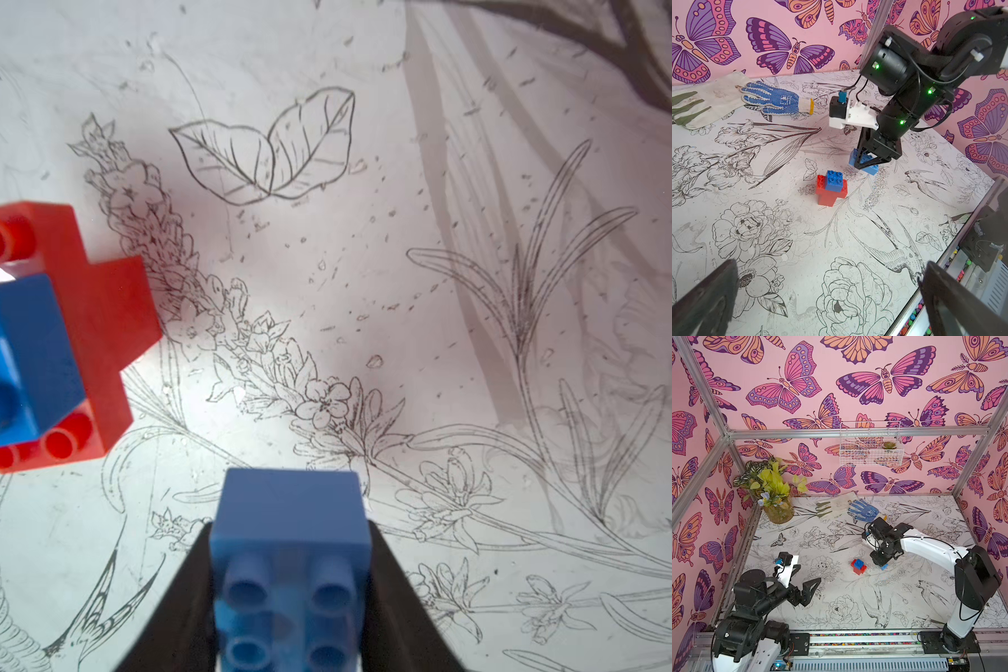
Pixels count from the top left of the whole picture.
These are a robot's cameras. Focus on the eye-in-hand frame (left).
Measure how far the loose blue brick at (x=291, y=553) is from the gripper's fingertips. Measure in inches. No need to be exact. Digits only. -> 1
